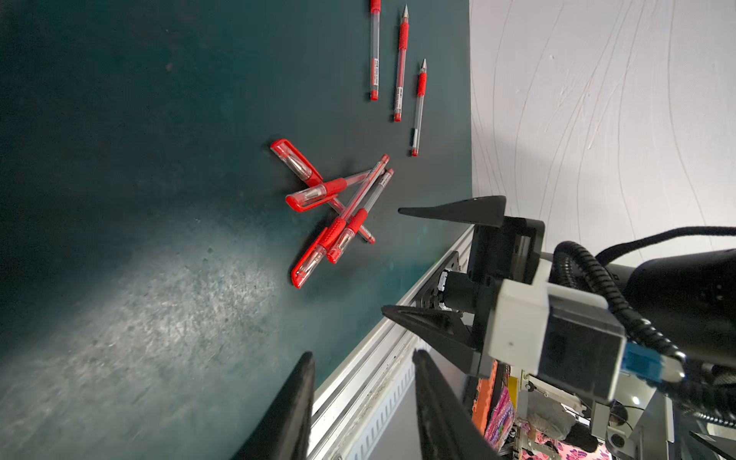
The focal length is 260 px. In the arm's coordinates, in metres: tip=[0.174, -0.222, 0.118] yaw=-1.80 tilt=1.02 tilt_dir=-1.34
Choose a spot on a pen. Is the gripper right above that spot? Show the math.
Pen: pixel (423, 71)
Spot straight below the gripper: (215, 301)
Offset right in the image: about 0.295 m
Offset up in the image: about 0.232 m
Image right, in the arm's axes = (cos(yaw), sin(yaw)) = (cos(-1.80), sin(-1.80)) = (-0.227, -0.974)
Image up, in the arm's axes = (-sin(yaw), cos(yaw)) = (0.974, -0.227)
Move = offset right * image right + offset up * image up = 0.295 * (-0.227, -0.974) + 0.232 * (0.974, -0.227) = (0.159, -0.340) m
New position = tip + move = (0.174, -0.222) + (0.159, -0.340) = (0.333, -0.562) m
Length of the move = sqrt(0.159^2 + (-0.340)^2) = 0.375 m
Lined up (within 0.02 m)? 0.375 >= 0.02, so no
